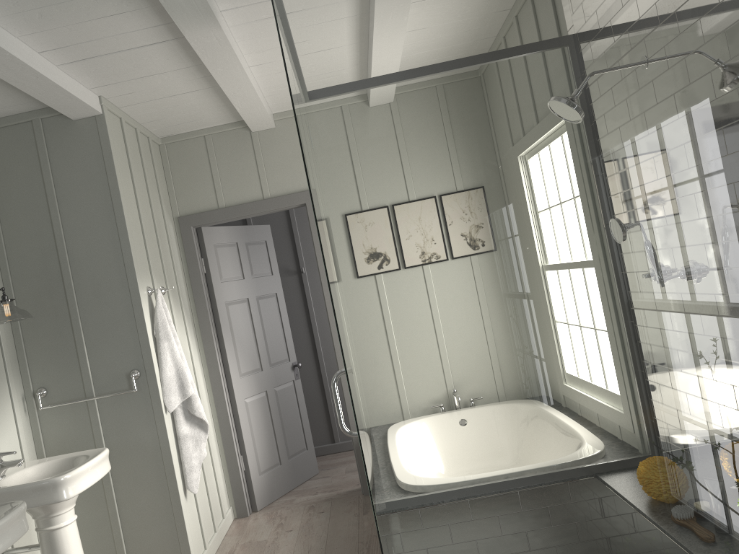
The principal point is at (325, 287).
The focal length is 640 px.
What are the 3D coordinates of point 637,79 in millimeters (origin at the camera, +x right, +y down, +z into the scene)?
(785, -520, 1600)

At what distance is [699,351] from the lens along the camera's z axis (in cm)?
159

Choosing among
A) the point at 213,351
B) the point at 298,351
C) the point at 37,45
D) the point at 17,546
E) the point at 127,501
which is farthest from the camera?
the point at 298,351

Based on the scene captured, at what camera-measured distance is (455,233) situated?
163 cm

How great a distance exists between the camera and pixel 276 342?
16.8 ft

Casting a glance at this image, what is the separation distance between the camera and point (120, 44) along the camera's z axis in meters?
2.97

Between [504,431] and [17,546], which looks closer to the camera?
[504,431]

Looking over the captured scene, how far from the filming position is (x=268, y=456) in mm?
4802

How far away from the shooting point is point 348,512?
4232mm

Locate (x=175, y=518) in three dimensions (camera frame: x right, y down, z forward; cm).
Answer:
(-83, 129, 355)

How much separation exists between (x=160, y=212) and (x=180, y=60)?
1.26 metres

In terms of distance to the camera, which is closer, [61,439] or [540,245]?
[540,245]

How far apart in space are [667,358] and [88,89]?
3.07 metres

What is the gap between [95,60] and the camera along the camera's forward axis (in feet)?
10.1

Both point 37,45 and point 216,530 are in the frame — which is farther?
point 216,530

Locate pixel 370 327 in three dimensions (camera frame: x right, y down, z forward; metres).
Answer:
(0.12, 0.10, 1.64)

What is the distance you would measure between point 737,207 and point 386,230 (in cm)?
87

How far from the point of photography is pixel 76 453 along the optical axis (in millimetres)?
3305

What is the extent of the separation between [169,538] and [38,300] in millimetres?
1523

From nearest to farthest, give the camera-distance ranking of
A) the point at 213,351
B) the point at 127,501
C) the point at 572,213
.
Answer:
the point at 572,213 < the point at 127,501 < the point at 213,351

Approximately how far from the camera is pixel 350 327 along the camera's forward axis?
1.64 metres

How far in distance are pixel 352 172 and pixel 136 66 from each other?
2089mm

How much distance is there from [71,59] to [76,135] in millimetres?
634
